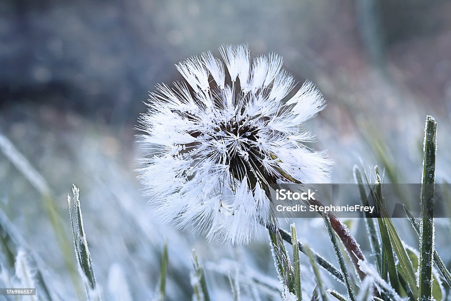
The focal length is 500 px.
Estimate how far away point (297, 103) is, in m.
0.107
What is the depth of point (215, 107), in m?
0.106
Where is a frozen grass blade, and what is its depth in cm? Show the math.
Location: (386, 242)
Edges: (375, 166), (396, 290)
Size in pixels = √((396 − 375)² + (290 − 166)²) = 126 px
Actual size ≈ 2.6 cm
Distance from the camera = focal length × actual size / size in pixels = 500 × 2.6 / 126 = 10.3 cm
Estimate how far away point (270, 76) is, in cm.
11.0
